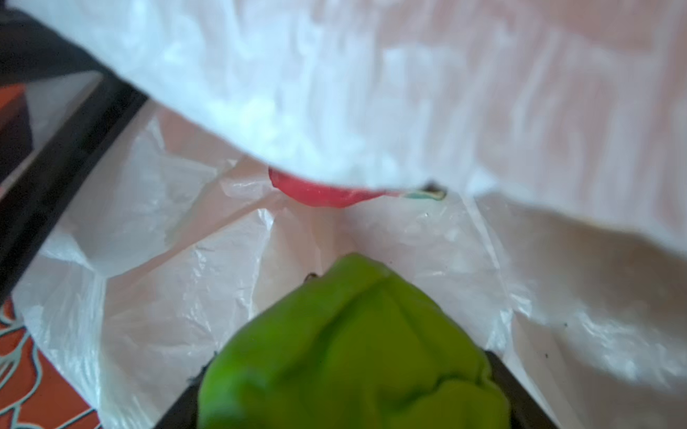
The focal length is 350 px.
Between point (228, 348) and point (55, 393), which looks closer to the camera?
point (228, 348)

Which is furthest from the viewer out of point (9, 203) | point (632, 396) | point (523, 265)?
point (523, 265)

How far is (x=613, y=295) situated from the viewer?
146 millimetres

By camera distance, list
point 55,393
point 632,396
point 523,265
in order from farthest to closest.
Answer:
1. point 55,393
2. point 523,265
3. point 632,396

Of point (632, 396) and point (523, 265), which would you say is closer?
point (632, 396)

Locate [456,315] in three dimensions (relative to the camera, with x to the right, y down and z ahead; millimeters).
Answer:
(60, 49, 193)

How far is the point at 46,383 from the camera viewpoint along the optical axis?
53.9 centimetres

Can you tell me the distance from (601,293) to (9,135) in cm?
22.0

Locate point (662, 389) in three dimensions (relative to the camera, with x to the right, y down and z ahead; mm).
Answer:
(119, 60, 135)

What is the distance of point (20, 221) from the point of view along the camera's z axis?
0.296ft

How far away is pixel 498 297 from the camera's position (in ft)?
0.582

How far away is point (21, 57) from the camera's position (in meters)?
0.070

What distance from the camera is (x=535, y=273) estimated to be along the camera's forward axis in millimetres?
167

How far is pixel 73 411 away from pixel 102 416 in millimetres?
482

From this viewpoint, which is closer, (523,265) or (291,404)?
(291,404)

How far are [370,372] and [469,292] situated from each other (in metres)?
0.134

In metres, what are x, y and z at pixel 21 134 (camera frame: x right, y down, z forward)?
(-0.098, -0.023, 0.108)

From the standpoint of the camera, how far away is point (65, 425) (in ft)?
1.840

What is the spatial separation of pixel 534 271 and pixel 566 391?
46 mm

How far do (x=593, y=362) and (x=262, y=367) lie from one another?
14.6cm

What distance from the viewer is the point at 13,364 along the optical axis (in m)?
0.513

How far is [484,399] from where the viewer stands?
0.077 m
